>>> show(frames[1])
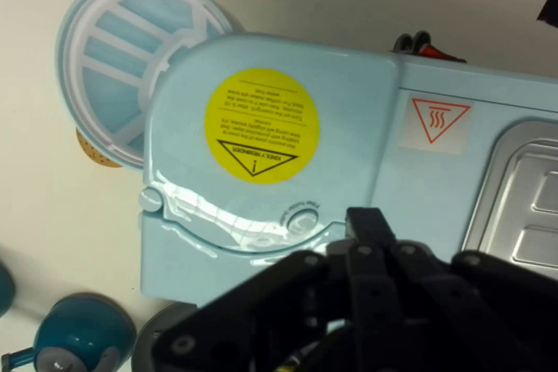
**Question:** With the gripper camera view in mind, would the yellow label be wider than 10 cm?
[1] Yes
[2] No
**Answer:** 2

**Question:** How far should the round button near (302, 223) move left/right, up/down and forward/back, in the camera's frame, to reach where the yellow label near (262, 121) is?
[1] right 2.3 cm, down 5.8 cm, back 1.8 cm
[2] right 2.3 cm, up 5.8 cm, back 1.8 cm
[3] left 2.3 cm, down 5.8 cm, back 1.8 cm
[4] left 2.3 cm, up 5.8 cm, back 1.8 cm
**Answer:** 4

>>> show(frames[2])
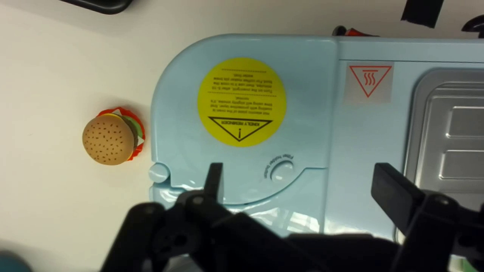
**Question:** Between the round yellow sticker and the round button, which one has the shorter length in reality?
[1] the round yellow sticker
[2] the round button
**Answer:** 2

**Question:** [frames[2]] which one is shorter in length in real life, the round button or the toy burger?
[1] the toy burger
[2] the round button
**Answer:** 2

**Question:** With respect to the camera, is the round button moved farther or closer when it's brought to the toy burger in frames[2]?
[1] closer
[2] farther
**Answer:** 2

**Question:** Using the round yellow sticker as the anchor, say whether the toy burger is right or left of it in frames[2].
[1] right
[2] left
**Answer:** 2

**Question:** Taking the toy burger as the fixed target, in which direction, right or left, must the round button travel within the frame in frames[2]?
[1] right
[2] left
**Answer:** 2

